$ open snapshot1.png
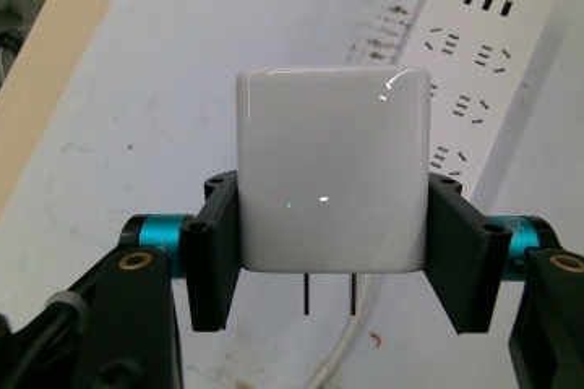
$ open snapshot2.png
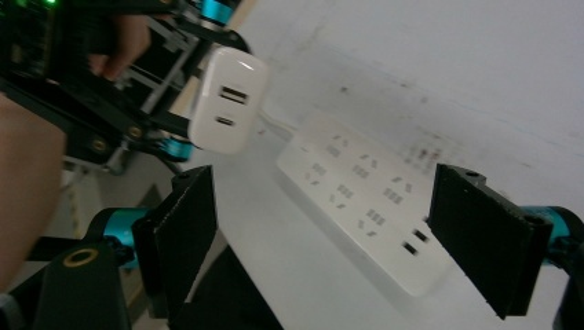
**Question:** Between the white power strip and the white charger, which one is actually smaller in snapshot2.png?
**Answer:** white charger

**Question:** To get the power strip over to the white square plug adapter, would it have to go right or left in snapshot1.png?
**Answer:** left

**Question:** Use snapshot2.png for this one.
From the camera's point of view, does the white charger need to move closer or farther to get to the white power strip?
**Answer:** farther

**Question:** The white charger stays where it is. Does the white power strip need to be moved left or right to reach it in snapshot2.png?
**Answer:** left

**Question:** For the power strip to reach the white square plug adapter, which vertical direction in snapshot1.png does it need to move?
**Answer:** down

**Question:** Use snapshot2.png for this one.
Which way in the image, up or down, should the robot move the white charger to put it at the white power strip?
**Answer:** down

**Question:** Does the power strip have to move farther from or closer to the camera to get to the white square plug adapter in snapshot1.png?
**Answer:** closer

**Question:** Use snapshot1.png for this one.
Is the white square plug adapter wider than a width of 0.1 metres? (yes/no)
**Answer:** No.

